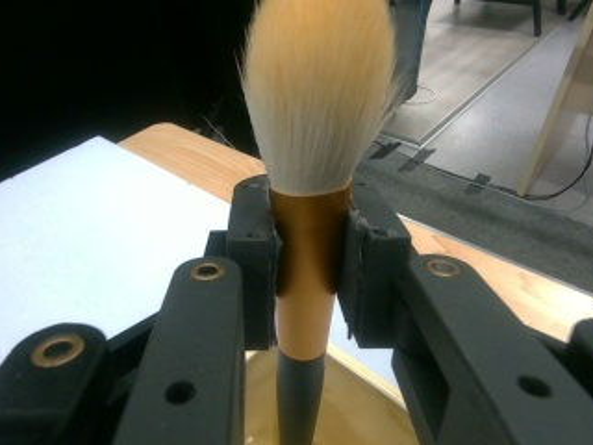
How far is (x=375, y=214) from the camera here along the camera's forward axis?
0.303 ft

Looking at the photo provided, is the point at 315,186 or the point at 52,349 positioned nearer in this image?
the point at 52,349

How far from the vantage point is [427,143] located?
1.742m

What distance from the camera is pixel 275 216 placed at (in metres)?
0.095

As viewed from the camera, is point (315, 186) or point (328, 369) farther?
point (328, 369)

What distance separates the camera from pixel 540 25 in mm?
2640

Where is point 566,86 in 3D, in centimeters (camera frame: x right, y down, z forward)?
(76.9, -39.0, 119.4)

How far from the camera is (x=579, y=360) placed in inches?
2.53

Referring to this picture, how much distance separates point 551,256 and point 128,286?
1.282 m

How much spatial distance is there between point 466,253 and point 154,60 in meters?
1.021

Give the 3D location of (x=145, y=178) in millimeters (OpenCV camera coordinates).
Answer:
(-178, -51, 463)

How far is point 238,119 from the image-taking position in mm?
1484

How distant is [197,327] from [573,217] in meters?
1.592

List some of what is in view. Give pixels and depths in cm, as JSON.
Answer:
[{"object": "brush", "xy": [310, 269], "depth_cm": 9.8}]

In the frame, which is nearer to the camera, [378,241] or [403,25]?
[378,241]

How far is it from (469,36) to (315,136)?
305.0 cm

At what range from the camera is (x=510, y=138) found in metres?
1.730

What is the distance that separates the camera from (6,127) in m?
0.796
